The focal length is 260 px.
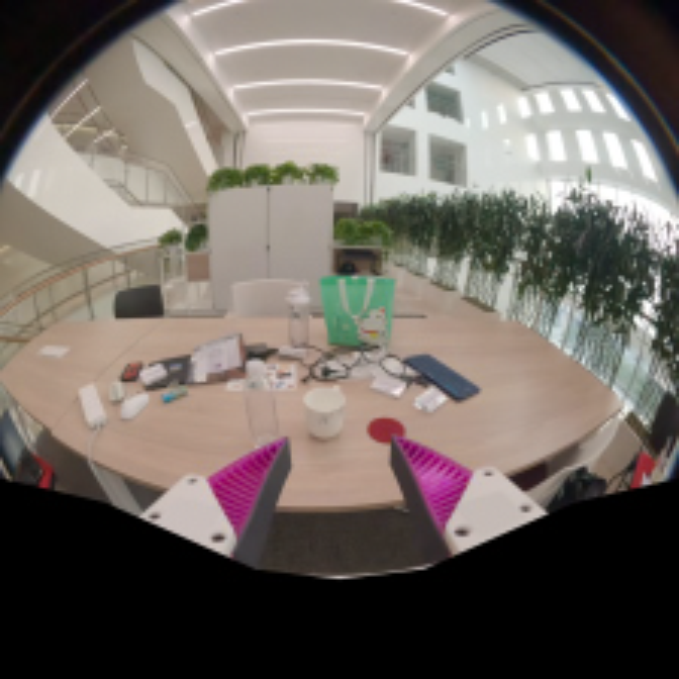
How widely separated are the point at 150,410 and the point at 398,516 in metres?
1.38

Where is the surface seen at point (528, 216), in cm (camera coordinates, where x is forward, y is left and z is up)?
(205.7, -201.4, 130.1)

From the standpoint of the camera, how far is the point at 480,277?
3064mm

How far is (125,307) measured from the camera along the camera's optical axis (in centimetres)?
146.1

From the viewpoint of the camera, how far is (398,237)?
4906 millimetres

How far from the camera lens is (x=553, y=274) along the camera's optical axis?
1.90 m

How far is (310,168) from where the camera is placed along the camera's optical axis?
9.355 ft

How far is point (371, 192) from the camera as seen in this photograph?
668.5 centimetres

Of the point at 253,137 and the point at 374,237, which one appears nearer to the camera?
the point at 374,237

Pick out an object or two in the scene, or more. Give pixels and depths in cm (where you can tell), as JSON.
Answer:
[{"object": "white cup", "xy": [322, 407]}, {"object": "green jug-like container", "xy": [359, 307], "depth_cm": 96.2}, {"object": "large round wooden table", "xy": [516, 380], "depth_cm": 81.3}]

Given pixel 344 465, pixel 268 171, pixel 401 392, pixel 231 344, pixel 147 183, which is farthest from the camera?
pixel 147 183

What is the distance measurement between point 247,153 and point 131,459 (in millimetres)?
7973

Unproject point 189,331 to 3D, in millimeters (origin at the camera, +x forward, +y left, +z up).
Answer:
(1100, 713, 29)

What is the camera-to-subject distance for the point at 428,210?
12.451 feet

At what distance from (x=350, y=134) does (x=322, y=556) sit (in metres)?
8.53

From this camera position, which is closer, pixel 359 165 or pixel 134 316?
pixel 134 316

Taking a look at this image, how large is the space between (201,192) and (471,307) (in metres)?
6.72

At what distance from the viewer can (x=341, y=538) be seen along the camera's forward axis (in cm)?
111.9
